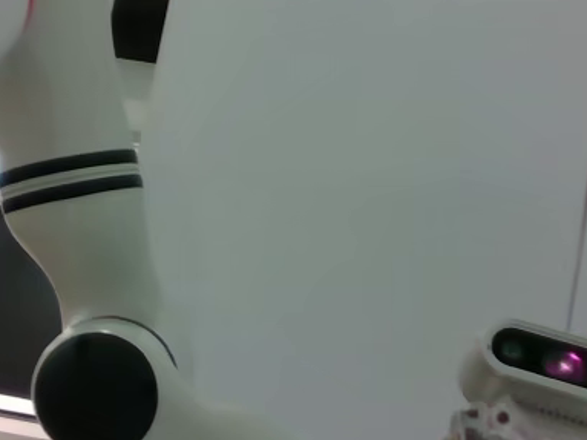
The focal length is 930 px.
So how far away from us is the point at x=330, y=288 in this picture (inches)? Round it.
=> 27 inches
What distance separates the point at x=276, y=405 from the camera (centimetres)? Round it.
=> 68 centimetres
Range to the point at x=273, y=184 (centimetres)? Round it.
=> 70 centimetres
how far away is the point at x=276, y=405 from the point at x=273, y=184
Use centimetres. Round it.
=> 17 centimetres
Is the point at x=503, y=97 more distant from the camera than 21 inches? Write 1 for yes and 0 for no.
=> 1
